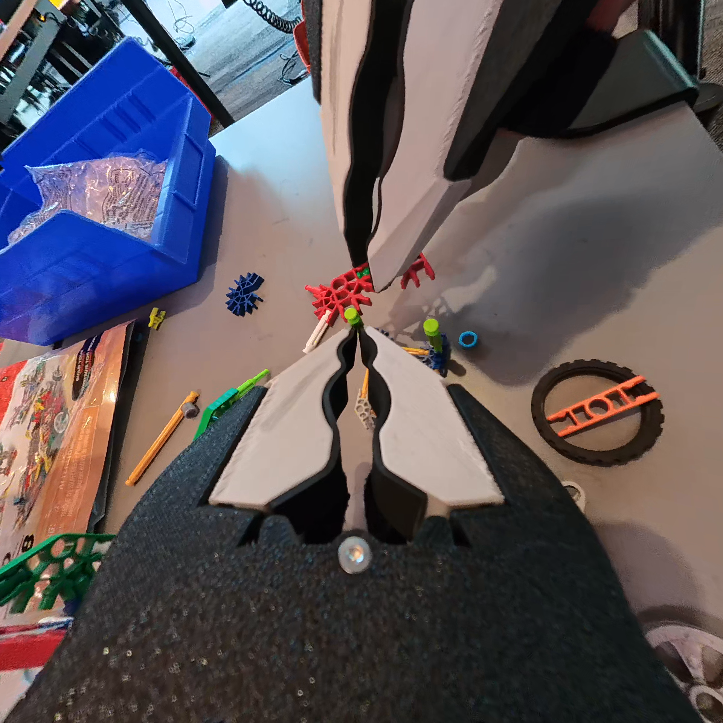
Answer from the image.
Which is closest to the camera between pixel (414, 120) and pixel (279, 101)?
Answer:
pixel (414, 120)
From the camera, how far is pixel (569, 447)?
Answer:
12.7 centimeters
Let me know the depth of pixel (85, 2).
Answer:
181.7 centimeters
